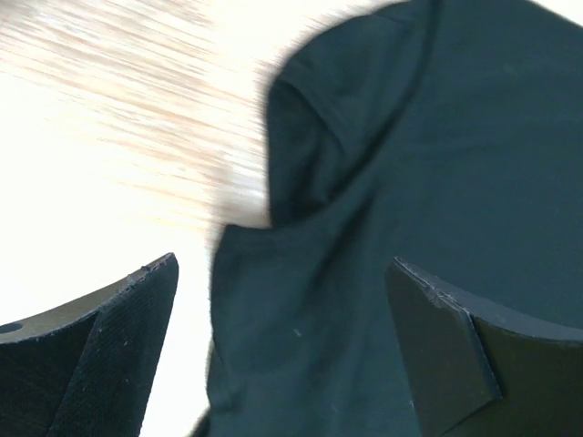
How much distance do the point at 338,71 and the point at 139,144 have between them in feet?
0.417

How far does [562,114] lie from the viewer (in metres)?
0.274

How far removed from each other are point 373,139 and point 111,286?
7.28 inches

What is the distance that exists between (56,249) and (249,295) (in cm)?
11.6

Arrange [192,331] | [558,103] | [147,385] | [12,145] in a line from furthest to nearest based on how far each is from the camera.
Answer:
[558,103], [192,331], [12,145], [147,385]

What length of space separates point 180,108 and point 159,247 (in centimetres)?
8.3

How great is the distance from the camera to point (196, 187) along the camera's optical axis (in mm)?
215

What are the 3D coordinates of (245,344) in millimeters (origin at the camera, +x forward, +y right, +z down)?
(241, -32, 84)

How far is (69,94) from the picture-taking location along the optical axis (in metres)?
0.188

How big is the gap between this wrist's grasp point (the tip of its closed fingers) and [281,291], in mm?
96

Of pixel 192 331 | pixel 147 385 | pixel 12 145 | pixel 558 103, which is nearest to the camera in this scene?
pixel 147 385

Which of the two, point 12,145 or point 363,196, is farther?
point 363,196

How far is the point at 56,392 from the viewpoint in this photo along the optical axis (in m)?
0.071

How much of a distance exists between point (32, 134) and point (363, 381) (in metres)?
0.271

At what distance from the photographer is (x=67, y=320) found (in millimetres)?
80

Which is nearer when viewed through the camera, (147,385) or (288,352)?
(147,385)

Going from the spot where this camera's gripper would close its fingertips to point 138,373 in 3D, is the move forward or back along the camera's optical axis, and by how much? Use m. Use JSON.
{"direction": "back", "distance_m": 0.039}

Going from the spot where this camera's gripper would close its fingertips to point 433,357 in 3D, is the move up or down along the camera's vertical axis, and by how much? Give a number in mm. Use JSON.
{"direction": "down", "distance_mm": 22}

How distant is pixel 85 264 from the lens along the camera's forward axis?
207 millimetres

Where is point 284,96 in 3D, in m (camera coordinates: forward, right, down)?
(0.217, -0.005, -0.075)

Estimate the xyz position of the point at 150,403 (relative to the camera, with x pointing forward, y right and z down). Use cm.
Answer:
(23.5, -9.4, 12.1)

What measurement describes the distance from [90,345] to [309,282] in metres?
0.172

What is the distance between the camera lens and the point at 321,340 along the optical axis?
255 millimetres

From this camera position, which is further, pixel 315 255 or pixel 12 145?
pixel 315 255

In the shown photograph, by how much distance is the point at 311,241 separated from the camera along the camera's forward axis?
0.786ft

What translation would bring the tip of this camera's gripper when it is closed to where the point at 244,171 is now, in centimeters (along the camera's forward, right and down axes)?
(7.1, -2.6, -4.8)

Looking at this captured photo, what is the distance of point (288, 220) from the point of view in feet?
0.765
